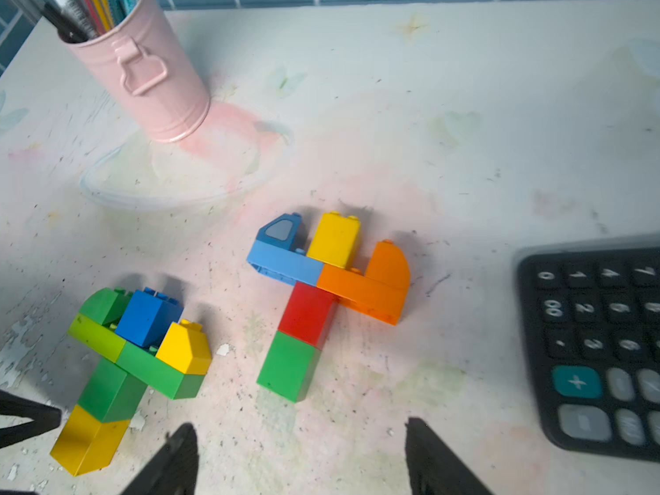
The yellow brick at (335, 242) is approximately 0.036 m in width.
Of the two, the green brick at (291, 360) and the blue brick at (153, 310), the one nearest the camera is the green brick.
The yellow brick at (335, 242) appears at a camera distance of 0.241 m.
From the yellow brick at (335, 242) to the blue brick at (153, 310) it is 0.165 m.
